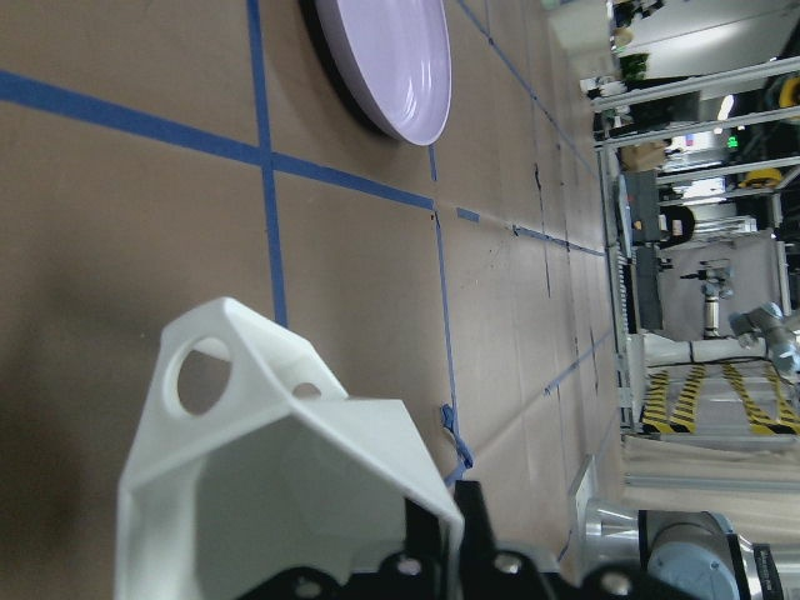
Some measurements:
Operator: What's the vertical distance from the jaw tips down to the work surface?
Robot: Approximately 5.0 inches
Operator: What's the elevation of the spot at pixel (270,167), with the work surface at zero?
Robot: Approximately 0.0 inches
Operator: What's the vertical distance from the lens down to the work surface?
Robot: Approximately 7.4 inches
